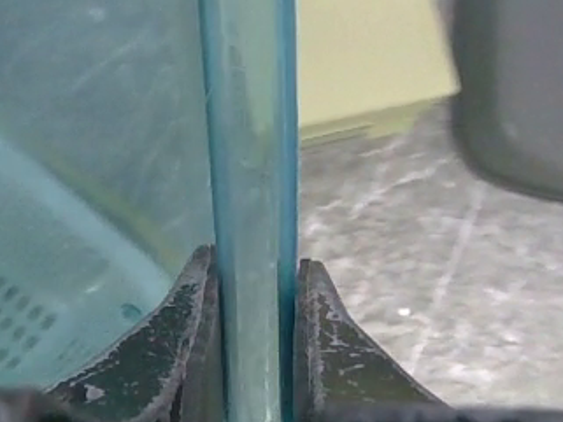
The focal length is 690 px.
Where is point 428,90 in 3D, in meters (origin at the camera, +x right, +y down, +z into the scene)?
(0.120, -0.099, 0.553)

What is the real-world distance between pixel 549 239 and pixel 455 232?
11.8 centimetres

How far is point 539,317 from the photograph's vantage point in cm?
67.7

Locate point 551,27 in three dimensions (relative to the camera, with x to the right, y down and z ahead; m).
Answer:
(0.260, -0.177, 0.644)

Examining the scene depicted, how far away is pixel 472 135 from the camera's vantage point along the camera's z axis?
2.106ft

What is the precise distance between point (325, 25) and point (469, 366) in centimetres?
34.1

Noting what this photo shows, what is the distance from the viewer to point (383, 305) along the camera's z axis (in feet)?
2.000

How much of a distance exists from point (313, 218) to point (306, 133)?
0.287 ft

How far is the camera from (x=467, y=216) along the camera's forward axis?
65.6cm

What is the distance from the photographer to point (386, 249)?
2.026 feet

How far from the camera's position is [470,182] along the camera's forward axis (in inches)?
26.08

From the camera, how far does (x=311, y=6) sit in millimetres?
518

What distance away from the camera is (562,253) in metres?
0.697

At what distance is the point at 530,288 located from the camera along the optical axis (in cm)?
67.6

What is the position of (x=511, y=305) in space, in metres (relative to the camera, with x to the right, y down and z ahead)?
(0.224, 0.092, 0.665)
